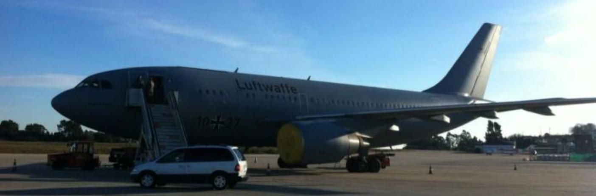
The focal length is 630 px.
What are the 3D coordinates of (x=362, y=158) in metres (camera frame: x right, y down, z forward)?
(2.95, 2.77, 28.75)

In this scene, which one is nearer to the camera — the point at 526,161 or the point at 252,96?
the point at 252,96

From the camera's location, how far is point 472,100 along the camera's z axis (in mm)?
38500

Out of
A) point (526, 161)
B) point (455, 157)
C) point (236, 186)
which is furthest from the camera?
point (455, 157)

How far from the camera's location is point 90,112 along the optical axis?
2295cm

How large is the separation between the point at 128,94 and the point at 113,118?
1.04 m

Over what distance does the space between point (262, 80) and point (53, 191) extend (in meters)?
12.9

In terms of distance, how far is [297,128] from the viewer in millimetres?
23906

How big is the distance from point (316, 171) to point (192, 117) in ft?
25.1

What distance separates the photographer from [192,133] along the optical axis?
81.7 ft

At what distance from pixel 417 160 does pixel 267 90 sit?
29.7 meters

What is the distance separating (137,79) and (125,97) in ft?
3.04

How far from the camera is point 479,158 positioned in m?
68.2

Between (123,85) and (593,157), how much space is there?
2188 inches

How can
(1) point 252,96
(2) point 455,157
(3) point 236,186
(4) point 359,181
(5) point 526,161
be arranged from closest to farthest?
(3) point 236,186
(4) point 359,181
(1) point 252,96
(5) point 526,161
(2) point 455,157

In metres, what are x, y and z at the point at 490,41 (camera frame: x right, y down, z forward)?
(12.27, -3.59, 40.06)

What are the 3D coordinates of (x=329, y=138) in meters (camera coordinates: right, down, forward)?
(1.21, 1.55, 24.27)

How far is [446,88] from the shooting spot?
126ft

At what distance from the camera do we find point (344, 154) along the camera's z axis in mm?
24891

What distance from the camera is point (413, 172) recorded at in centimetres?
3031

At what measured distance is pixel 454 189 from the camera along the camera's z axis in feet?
61.1

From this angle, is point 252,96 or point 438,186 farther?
point 252,96
